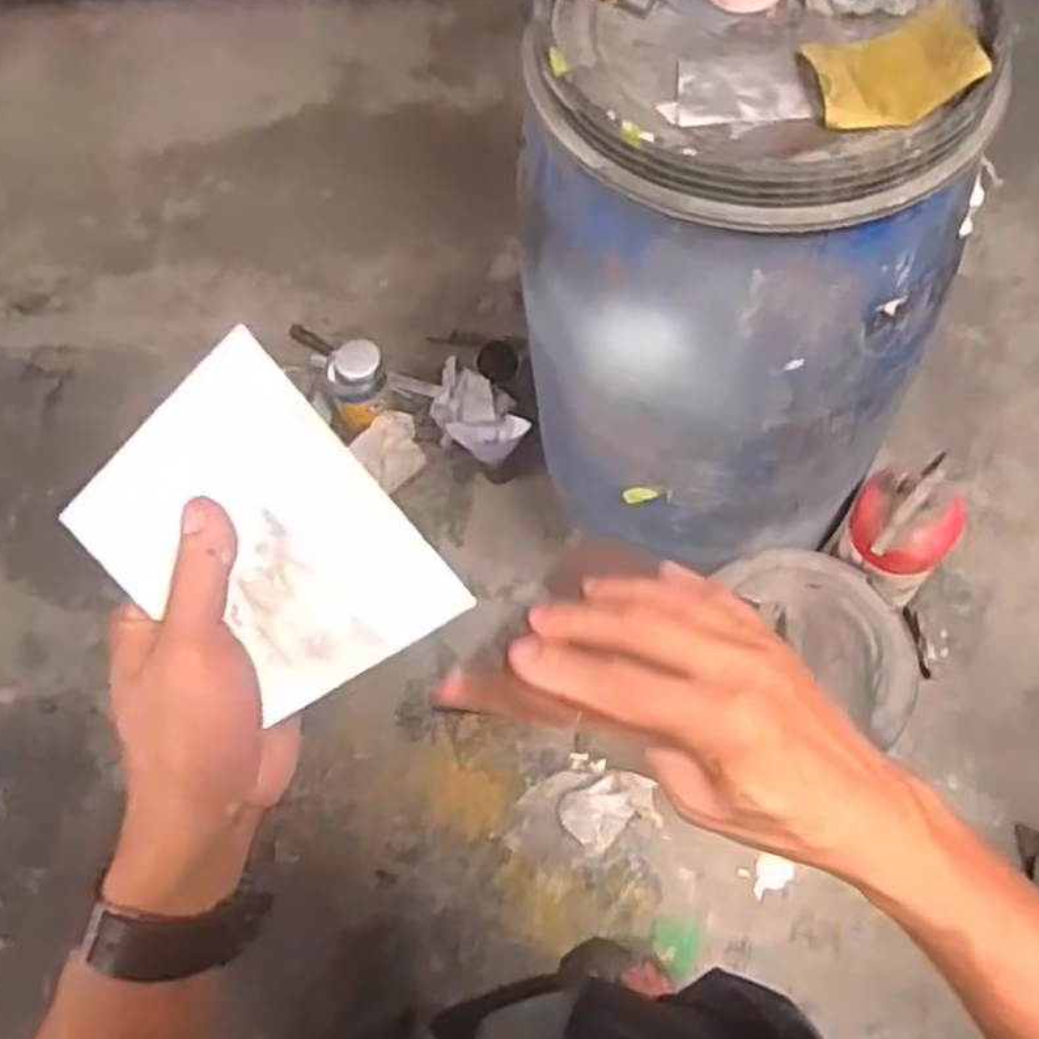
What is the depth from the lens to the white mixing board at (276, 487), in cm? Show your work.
Edge pixels: (158, 405), (379, 665)
True size across the view ≈ 13.8 cm
Size in the image = √((379 - 158)² + (665 - 405)²) = 341 px
Focal length ≈ 930 px
Distance from the camera = focal length × true size / size in the image = 930 × 13.8 / 341 = 37.6 cm
